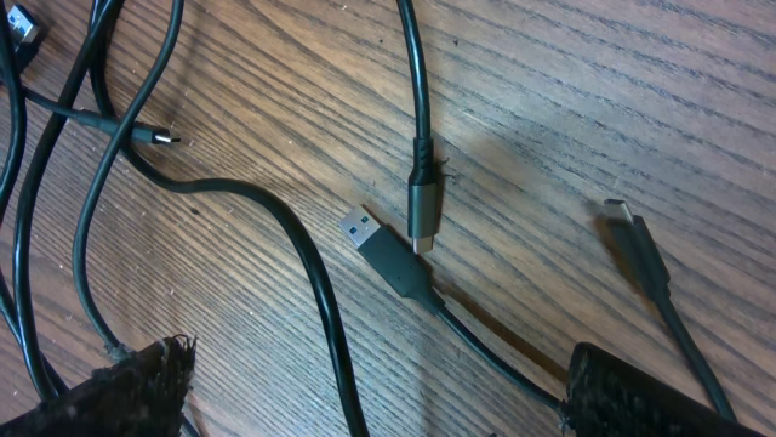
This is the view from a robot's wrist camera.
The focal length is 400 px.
Please say distance from gripper finger tip until the black usb-a plug at (x=389, y=255).
5.5 cm.

